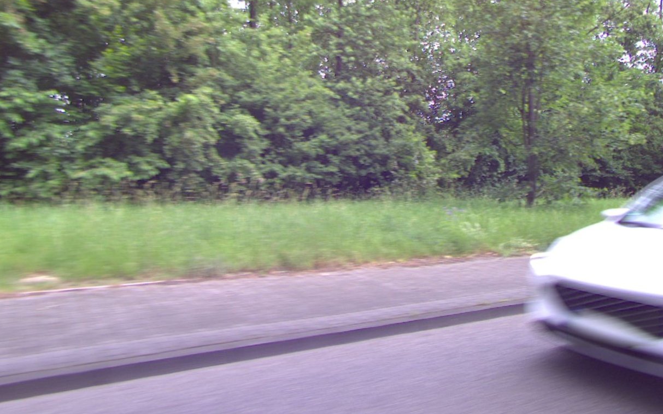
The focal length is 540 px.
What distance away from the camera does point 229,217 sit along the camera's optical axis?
909 cm

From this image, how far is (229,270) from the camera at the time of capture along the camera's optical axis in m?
7.66

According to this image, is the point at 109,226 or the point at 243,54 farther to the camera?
the point at 243,54

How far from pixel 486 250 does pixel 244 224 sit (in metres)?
4.43

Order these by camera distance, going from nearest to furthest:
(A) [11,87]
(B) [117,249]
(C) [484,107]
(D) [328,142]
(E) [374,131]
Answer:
(B) [117,249], (A) [11,87], (C) [484,107], (D) [328,142], (E) [374,131]

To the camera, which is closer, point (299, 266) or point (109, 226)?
point (299, 266)

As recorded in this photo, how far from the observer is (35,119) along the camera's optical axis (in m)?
15.7

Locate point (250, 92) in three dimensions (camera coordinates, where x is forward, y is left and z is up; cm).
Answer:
(1657, 253, 344)

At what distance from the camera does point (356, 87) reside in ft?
64.3

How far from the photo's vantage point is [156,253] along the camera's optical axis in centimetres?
791

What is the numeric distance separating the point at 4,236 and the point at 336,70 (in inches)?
608

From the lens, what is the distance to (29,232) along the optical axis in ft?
26.5

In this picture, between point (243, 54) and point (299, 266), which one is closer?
point (299, 266)

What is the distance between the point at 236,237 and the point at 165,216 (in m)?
2.02

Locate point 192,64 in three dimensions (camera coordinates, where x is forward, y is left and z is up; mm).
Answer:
(14838, 3900, 3835)

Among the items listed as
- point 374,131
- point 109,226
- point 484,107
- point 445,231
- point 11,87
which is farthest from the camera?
point 374,131

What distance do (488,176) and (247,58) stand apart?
12.8 m

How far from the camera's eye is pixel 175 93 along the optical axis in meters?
13.9

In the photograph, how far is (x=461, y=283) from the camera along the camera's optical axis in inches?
280

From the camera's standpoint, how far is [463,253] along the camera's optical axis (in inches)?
385

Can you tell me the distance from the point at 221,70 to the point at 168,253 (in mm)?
8476

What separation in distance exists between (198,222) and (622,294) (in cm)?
699

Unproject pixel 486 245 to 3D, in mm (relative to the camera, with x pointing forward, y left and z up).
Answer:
(10330, -2959, -705)
